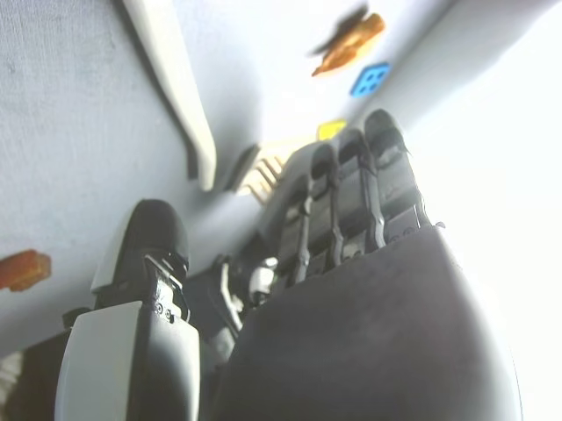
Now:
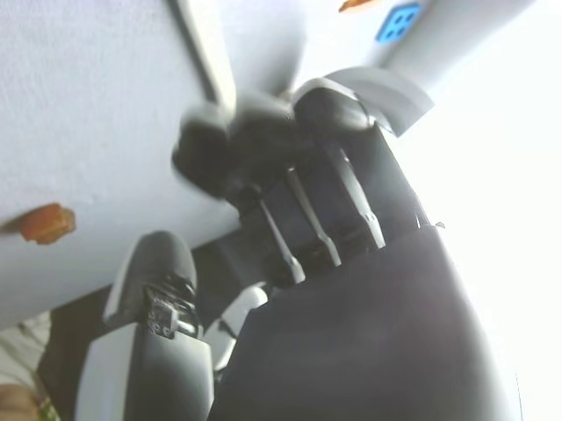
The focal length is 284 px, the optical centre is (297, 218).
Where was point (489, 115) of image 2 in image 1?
[459, 160]
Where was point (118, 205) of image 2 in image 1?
[97, 248]
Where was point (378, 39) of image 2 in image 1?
[351, 93]
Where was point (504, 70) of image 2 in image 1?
[470, 121]
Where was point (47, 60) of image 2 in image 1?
[28, 127]
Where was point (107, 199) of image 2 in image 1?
[86, 243]
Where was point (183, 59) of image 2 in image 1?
[163, 119]
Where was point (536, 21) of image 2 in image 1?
[495, 80]
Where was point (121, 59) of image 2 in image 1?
[101, 122]
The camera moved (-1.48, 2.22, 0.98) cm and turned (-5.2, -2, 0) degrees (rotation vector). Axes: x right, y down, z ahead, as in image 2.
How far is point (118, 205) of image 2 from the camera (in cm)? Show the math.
Match in image 1: (97, 248)
Lens distortion: small
Corrected for the turn = (97, 248) rotated by (5.2, 2, 0) degrees = (112, 222)
Disparity in y = 222 − 205 = 17 px
Pixels from centre = 222 − 218 = 4 px
Depth = (focal length × move down − pixels from centre × move ahead) ÷ disparity = (284 × 2.22 − 4 × 0.98) ÷ 17 = (630.48 − 3.92) ÷ 17 = 626.56 ÷ 17 = 36.9 cm
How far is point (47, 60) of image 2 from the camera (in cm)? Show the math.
Match in image 1: (28, 127)
Lens distortion: too large to triangulate
Estimated depth ≈ 17.2 cm
